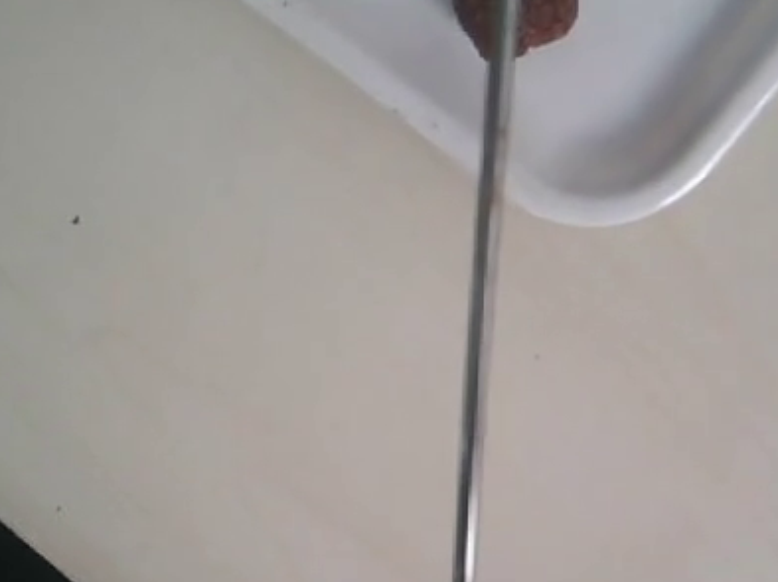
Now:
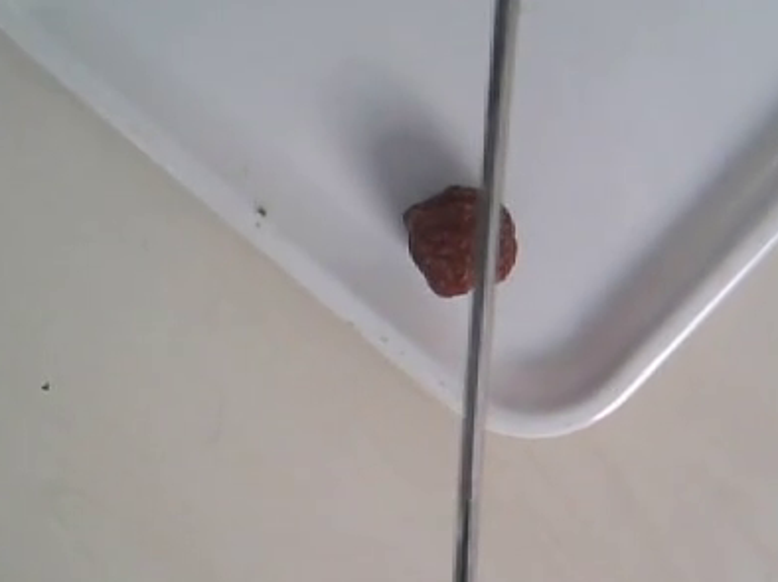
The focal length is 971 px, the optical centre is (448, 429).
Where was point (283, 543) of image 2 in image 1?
[340, 371]
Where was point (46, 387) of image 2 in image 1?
[75, 221]
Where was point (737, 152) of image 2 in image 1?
out of view
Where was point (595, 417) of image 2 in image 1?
[671, 197]
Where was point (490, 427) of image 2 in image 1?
[554, 219]
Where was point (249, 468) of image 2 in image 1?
[298, 291]
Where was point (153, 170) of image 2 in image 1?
out of view
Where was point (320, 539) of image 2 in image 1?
[379, 364]
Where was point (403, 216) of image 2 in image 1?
out of view
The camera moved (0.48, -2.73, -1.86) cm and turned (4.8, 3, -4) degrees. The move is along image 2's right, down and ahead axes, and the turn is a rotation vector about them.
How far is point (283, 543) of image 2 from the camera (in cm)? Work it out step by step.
Match in image 1: (340, 371)
Lens distortion: small
Without the rotation = (340, 371) rotated by (-4.8, -3, 4) degrees = (290, 443)
Parallax in y = 443 - 543 = -100 px
Pixels from centre = 443 - 429 = 14 px
Depth = (focal length * move down - pixels from centre * move ahead) / parallax = (971 * (-2.73) - 14 * (-1.86)) / (-100) = (-2650.83 - (-26.04)) / (-100) = -2624.79 / (-100) = 26.2 cm
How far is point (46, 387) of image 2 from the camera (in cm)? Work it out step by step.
Match in image 1: (75, 221)
Lens distortion: small
Without the rotation = (75, 221) rotated by (-4.8, -3, 4) degrees = (35, 274)
Parallax in y = 274 - 387 = -113 px
Pixels from centre = 274 - 429 = -155 px
Depth = (focal length * move down - pixels from centre * move ahead) / parallax = (971 * (-2.73) - (-155) * (-1.86)) / (-113) = (-2650.83 - 288.3) / (-113) = -2939.13 / (-113) = 26.0 cm
